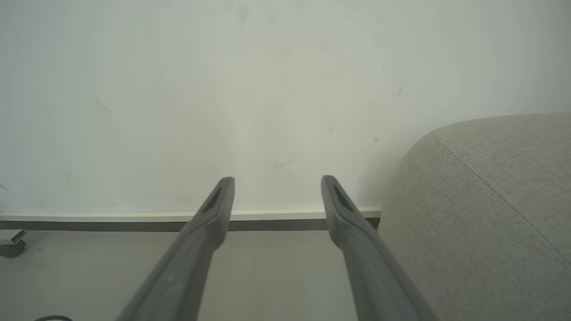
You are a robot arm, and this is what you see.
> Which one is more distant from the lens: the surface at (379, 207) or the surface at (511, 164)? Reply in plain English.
Of the surface at (379, 207) and the surface at (511, 164), the camera is farther from the surface at (379, 207).
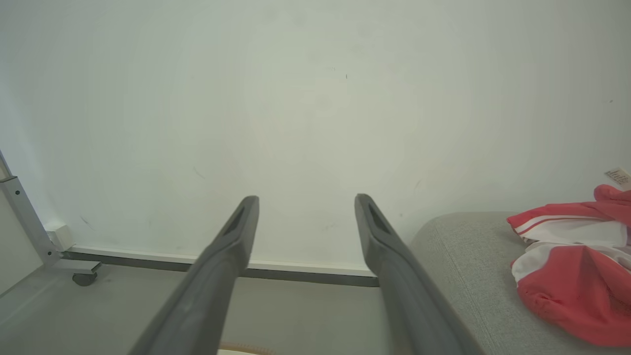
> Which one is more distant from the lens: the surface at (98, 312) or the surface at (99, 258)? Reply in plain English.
Of the surface at (98, 312) and the surface at (99, 258), the camera is farther from the surface at (99, 258).
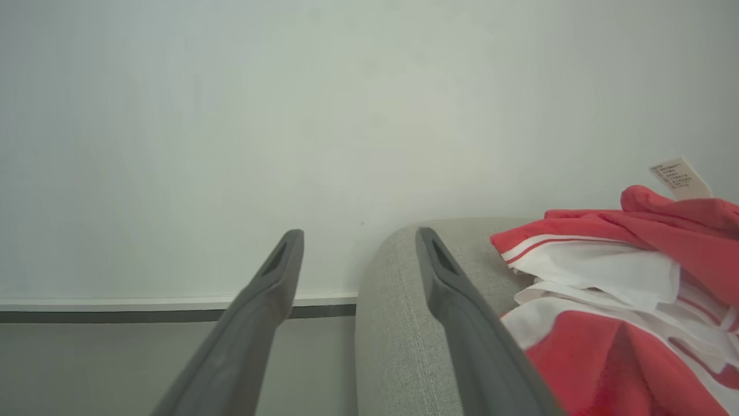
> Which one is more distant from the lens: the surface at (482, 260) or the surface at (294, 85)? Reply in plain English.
Of the surface at (482, 260) and the surface at (294, 85), the camera is farther from the surface at (294, 85).
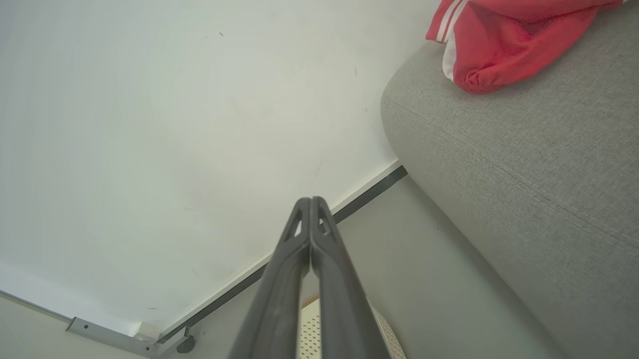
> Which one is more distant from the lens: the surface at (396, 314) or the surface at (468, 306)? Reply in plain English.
Of the surface at (396, 314) and the surface at (468, 306), the camera is farther from the surface at (396, 314).
